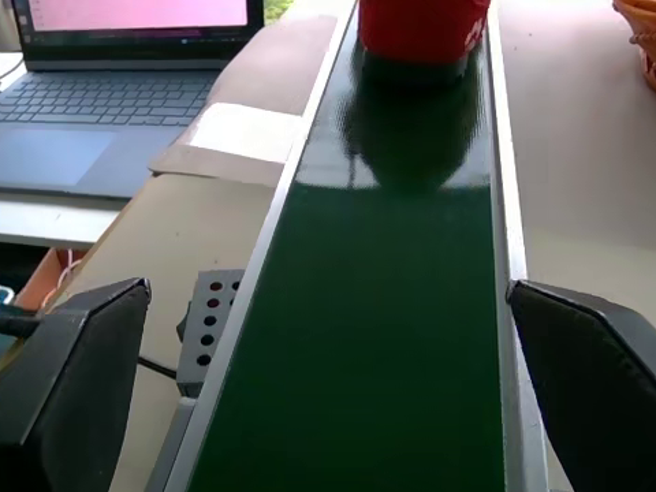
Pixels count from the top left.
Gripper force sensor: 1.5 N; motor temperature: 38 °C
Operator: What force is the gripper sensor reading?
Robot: The gripper force sensor reads 1.5 N.
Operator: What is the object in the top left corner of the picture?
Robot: It is an open laptop.
Operator: What is the depth value of the surface at (105, 12)? (Unit: centimetres)
Robot: 65.6 cm
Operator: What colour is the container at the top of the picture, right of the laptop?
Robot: Red
Operator: Who is nearer to the camera, the green conveyor belt seen at (388, 354) or the surface at (357, 250)?
Robot: the green conveyor belt seen at (388, 354)
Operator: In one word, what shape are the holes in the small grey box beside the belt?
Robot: Round
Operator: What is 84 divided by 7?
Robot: 12
